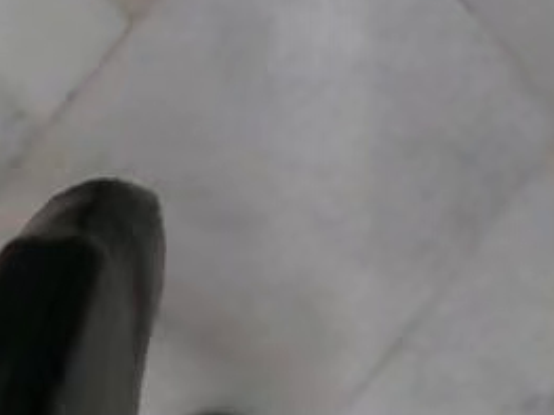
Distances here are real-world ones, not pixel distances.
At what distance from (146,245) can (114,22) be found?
61.1 cm

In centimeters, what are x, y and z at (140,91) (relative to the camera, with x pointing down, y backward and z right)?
(-9.2, -66.6, -10.8)

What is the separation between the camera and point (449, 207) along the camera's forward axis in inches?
25.58

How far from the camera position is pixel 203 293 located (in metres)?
0.649

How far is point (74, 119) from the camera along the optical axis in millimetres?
666

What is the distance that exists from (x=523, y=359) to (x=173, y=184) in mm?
293

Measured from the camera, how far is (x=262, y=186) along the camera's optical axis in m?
0.655

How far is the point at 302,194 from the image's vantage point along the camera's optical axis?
654 millimetres

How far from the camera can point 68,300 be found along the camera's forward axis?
0.219 ft

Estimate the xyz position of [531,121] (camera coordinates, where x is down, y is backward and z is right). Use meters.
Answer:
(-0.067, -0.654, 0.197)

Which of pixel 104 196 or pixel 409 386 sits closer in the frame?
pixel 104 196

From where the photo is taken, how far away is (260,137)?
0.659 meters

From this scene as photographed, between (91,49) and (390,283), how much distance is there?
0.976 ft

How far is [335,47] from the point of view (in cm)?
66.5

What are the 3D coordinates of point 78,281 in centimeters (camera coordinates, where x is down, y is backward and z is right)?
(0.6, -6.9, -1.6)

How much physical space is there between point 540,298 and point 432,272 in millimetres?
81

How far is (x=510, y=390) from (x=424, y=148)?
0.624 ft

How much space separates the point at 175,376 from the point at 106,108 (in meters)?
0.213

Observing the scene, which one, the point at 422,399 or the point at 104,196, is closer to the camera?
the point at 104,196

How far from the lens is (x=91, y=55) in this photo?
0.671 metres
